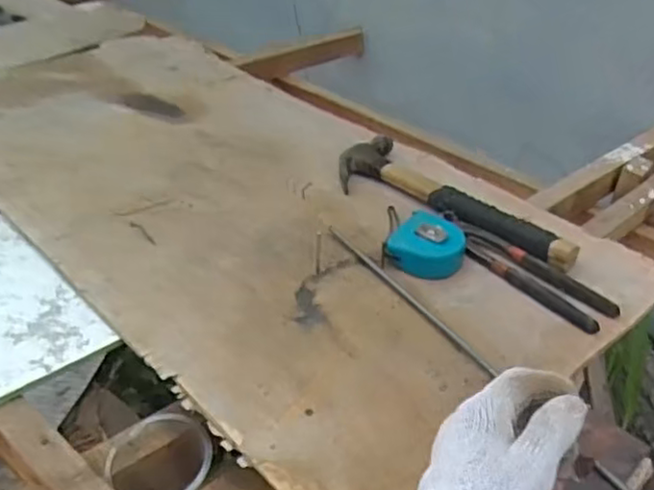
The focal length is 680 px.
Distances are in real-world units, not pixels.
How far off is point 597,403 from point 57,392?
1.384 metres

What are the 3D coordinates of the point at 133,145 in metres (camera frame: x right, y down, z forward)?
(-0.272, -0.140, 0.962)

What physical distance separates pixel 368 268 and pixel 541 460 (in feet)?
1.222

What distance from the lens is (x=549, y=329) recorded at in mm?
662

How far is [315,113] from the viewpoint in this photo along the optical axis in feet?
3.472

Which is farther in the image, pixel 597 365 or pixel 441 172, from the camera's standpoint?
pixel 597 365

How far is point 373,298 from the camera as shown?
705mm

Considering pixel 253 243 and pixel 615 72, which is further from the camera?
pixel 615 72

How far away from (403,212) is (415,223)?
0.073m

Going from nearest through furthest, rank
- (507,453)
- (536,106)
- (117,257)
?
(507,453) → (117,257) → (536,106)

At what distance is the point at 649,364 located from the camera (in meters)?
1.460

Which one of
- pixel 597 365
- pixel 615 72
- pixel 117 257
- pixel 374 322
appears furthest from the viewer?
pixel 615 72

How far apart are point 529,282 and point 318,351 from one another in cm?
23.9

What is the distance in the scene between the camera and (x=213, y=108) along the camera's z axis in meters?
1.084

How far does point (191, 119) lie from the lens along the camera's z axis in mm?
1045

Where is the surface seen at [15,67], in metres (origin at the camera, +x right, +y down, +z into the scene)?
(-0.532, -0.304, 1.181)

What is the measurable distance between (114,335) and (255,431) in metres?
0.184

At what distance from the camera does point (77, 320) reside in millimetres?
684

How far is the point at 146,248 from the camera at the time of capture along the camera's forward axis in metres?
0.767

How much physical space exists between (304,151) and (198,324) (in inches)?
14.36

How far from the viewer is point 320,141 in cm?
97.3

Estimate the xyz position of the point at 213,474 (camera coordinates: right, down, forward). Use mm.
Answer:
(-100, 204, 607)

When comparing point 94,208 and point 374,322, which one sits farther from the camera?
point 94,208
